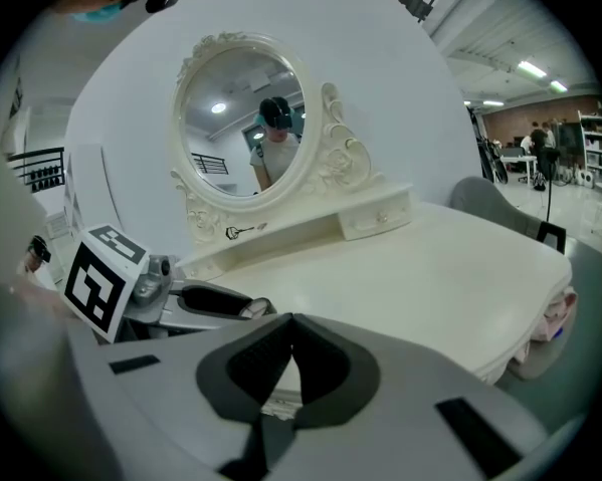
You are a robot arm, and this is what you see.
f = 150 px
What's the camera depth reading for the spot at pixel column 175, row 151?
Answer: Roughly 16.0 inches.
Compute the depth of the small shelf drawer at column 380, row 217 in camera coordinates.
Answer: Roughly 12.2 inches.
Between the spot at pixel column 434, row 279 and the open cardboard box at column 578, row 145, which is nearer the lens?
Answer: Not in frame.
